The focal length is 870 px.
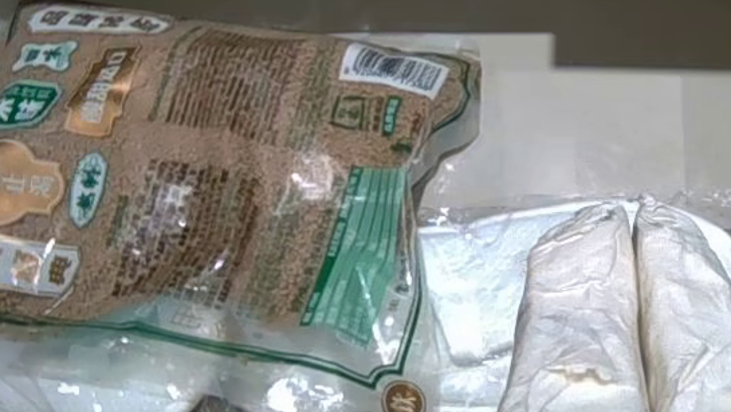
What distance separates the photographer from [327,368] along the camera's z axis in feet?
1.33

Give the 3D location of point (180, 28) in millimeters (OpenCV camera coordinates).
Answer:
(-93, -92, 501)

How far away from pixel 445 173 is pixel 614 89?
107 mm

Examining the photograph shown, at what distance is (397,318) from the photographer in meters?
0.42

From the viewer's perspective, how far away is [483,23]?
20.14 inches

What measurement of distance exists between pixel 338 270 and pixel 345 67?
11.1cm

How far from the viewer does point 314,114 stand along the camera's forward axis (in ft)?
1.52

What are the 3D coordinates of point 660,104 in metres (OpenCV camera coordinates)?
(0.165, -0.058, 0.475)

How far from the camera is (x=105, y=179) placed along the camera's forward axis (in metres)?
0.46

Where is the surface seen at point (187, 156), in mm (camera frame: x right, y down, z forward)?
(-84, -23, 460)

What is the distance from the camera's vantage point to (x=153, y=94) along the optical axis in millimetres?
474

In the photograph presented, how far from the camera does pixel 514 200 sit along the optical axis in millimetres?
468

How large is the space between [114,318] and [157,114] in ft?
0.34

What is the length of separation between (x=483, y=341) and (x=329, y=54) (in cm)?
17.3

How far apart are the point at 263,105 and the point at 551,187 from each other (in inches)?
6.13

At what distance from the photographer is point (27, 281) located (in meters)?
0.45

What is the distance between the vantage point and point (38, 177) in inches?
18.52

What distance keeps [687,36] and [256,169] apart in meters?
0.25
